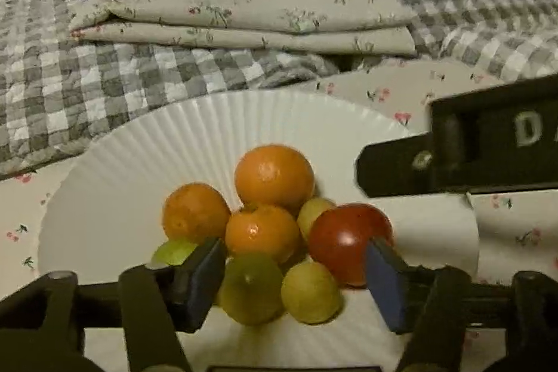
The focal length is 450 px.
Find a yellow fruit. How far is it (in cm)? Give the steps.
Position in the image: (310, 291)
Edges: (285, 307), (335, 280)
Apparent size = √((335 − 285)² + (307 − 280)²) = 57 px
Real size ≈ 2.3 cm
Depth = focal length × real size / apparent size = 450 × 2.3 / 57 = 18.2 cm
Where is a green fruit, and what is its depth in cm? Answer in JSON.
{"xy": [250, 296], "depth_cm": 17.4}
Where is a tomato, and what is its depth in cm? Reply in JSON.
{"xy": [340, 234], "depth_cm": 18.6}
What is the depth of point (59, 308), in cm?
7.6
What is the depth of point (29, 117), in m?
0.279
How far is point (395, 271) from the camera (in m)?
0.106
